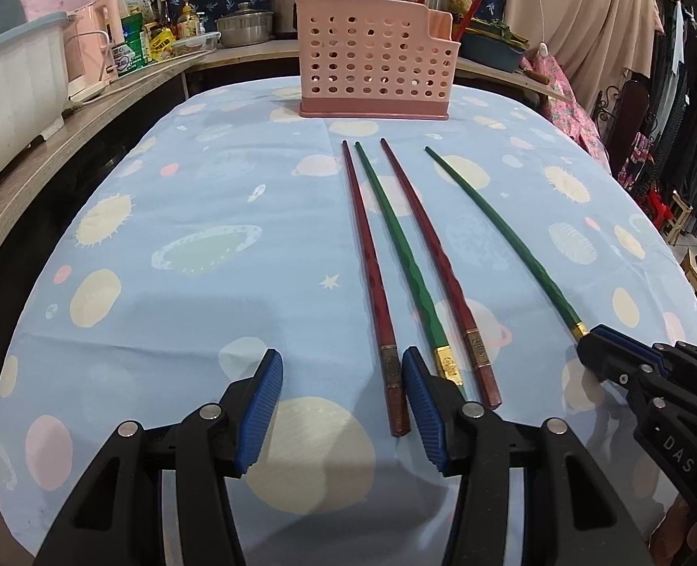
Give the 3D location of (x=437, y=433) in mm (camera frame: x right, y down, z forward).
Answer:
(26, 43, 74)

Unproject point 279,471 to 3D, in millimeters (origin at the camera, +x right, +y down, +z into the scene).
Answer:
(-27, 75, 98)

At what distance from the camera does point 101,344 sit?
0.122 metres

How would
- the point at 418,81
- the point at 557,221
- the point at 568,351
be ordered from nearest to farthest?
the point at 568,351
the point at 557,221
the point at 418,81

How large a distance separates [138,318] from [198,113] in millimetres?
336

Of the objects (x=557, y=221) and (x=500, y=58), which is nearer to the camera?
(x=557, y=221)

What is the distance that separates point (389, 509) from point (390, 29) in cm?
37.8

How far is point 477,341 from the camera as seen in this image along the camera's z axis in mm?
134

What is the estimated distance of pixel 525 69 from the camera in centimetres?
72.1

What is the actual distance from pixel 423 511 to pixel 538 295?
0.450 feet

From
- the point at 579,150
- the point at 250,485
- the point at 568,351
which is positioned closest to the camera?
the point at 250,485

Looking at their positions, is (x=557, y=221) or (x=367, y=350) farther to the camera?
(x=557, y=221)

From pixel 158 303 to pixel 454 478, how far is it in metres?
0.172

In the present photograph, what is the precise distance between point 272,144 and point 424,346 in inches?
8.92

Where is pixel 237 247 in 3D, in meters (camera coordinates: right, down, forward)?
(-0.067, -0.021, 0.169)

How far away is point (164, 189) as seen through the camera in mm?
209

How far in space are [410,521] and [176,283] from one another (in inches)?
6.64

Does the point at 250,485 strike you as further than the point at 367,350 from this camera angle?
No

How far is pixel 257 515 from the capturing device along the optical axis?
85 mm

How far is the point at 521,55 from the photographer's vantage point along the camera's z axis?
58.6cm

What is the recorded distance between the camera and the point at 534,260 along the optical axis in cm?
17.0

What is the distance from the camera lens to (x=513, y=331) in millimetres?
140

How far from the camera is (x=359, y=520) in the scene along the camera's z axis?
8.6 cm
